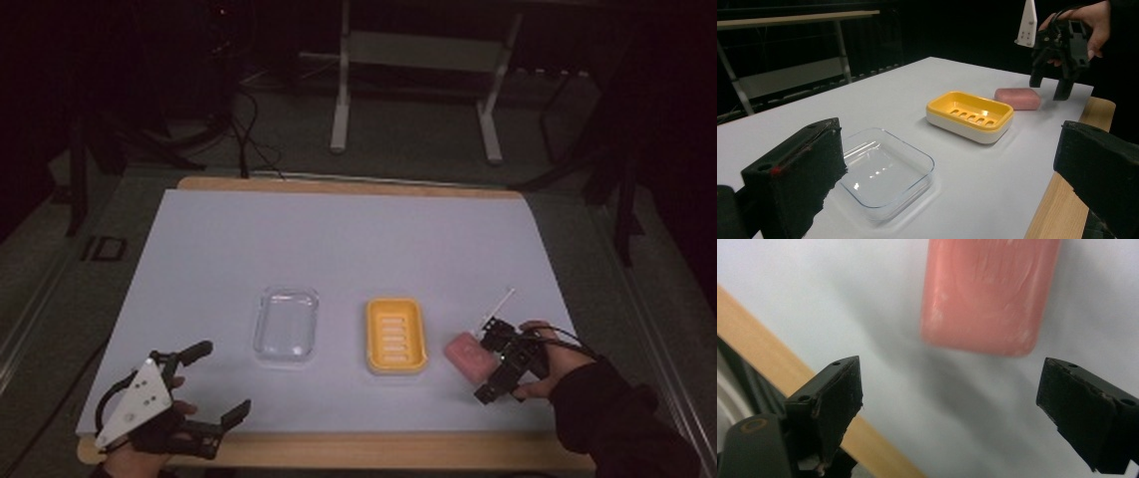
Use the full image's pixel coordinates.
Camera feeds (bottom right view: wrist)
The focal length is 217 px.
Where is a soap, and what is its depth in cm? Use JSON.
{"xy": [990, 294], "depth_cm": 9.0}
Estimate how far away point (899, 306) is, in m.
0.125
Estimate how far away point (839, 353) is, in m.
0.136
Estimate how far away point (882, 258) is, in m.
0.119
